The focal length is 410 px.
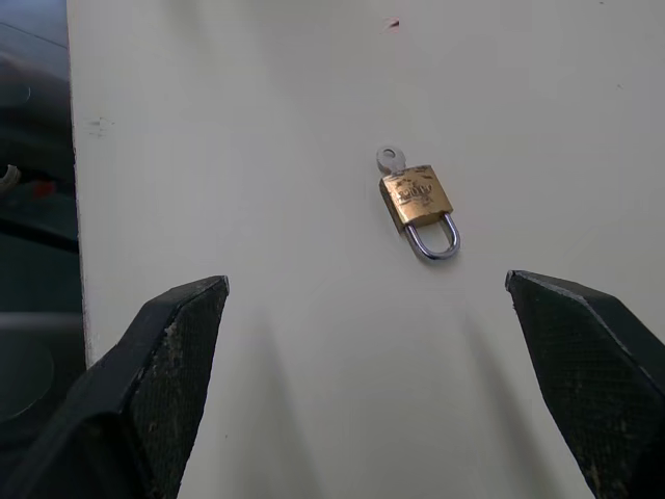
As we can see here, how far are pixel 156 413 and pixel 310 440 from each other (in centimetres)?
7.7

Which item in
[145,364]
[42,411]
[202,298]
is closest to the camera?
[145,364]

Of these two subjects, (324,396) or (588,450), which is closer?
(588,450)

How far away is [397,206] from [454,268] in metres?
0.034

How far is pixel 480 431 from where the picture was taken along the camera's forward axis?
131 mm

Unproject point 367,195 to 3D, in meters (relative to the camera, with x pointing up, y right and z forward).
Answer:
(0.022, 0.017, 0.176)

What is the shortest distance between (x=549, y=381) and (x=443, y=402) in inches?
2.29

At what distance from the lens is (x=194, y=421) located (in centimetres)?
8.0

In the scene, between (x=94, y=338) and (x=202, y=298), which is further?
(x=94, y=338)

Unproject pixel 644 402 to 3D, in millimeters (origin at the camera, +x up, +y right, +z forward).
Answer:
(-23, 46, 58)

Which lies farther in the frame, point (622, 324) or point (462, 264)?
point (462, 264)

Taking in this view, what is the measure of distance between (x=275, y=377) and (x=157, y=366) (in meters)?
0.077

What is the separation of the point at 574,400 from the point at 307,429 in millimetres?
81

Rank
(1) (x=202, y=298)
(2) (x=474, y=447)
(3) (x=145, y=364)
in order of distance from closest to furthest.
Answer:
(3) (x=145, y=364) → (1) (x=202, y=298) → (2) (x=474, y=447)

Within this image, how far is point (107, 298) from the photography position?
148 mm

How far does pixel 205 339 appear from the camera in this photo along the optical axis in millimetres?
85

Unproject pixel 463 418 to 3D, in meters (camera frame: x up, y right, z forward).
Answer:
(-0.057, 0.045, 0.134)

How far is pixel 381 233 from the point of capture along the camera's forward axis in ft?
0.555

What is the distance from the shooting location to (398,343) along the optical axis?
0.147 metres

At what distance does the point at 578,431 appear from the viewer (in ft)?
0.241

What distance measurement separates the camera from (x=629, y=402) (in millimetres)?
61

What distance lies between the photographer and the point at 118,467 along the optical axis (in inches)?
2.25
